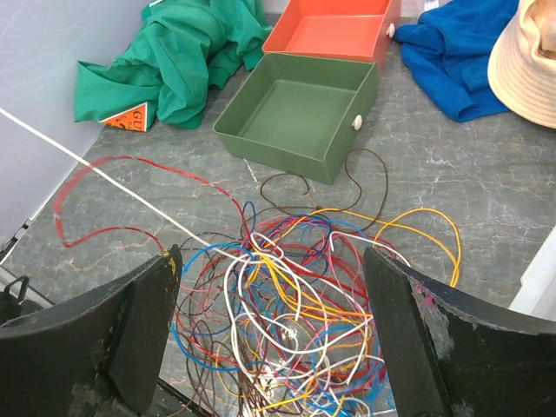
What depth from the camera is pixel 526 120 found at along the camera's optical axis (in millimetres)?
449

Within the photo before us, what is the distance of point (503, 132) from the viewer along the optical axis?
17.75 inches

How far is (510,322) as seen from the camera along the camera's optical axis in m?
0.07

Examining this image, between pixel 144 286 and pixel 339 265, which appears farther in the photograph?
pixel 339 265

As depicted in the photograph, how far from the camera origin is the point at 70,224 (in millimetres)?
596

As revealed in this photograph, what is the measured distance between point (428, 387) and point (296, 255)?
35.9 centimetres

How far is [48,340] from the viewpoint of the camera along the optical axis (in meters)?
0.06

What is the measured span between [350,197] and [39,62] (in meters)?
0.63

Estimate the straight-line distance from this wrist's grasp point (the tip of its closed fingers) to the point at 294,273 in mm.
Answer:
290

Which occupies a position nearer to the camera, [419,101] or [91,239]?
[419,101]

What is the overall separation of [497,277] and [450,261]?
4.8 centimetres

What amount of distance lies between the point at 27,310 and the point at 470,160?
66.0cm

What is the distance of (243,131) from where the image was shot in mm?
581

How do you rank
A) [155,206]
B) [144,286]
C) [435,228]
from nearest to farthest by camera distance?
[144,286], [435,228], [155,206]

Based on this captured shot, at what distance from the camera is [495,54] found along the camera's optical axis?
491 millimetres

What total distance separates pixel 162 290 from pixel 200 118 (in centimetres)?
54.4

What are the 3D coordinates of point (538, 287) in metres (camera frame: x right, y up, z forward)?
(0.206, -0.062, 0.264)

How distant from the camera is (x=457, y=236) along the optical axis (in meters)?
0.40

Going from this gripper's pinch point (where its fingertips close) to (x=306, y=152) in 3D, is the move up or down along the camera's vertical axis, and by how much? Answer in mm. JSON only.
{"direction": "up", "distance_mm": 108}

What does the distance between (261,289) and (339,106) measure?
1.039 ft

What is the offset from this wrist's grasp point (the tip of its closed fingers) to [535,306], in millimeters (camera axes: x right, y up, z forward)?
(203, -55, 112)

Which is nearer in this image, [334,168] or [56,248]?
[334,168]

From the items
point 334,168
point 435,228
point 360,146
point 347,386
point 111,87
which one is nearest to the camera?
point 347,386

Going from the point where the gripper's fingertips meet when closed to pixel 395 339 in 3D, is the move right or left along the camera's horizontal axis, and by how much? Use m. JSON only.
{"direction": "right", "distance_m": 0.041}

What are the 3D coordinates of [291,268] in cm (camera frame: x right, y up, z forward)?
(1.9, -7.6, 43.7)

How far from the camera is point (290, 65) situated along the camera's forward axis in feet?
1.89

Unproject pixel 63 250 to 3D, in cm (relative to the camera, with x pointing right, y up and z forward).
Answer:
(-36.0, -7.0, 57.0)
